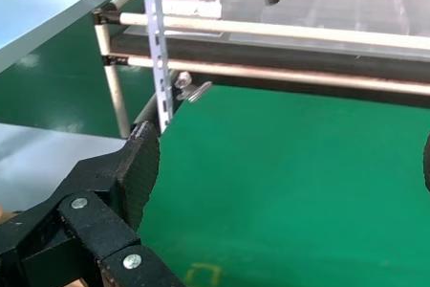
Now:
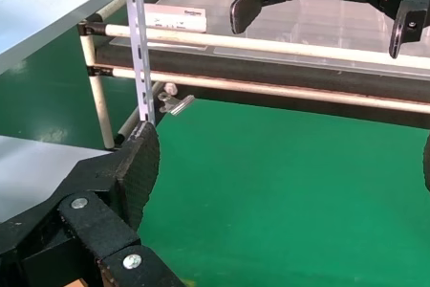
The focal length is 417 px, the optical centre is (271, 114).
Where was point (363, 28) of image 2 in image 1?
[380, 11]
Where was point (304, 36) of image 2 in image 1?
[320, 21]
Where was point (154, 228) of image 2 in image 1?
[176, 212]
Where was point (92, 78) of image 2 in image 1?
[107, 68]
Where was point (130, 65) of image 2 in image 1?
[146, 53]
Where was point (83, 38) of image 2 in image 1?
[98, 27]
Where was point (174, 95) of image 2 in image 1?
[190, 83]
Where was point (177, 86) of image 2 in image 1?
[191, 75]
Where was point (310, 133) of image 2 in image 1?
[330, 118]
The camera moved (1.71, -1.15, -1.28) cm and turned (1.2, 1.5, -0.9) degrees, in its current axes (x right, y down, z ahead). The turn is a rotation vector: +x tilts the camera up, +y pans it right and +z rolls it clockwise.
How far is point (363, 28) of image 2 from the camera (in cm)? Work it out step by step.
Match in image 1: (380, 11)
Lens distortion: small
Corrected for the turn = (380, 11) rotated by (-1.2, -1.5, 0.9) degrees = (369, 22)
Parallax in x = 369 − 363 = 6 px, too small to triangulate
Depth by eye ≈ 133.0 cm
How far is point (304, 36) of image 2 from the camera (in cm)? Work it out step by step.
Match in image 1: (320, 21)
Lens distortion: small
Corrected for the turn = (320, 21) rotated by (-1.2, -1.5, 0.9) degrees = (310, 31)
Parallax in x = 310 − 304 = 6 px, too small to triangulate
Depth by eye ≈ 125.6 cm
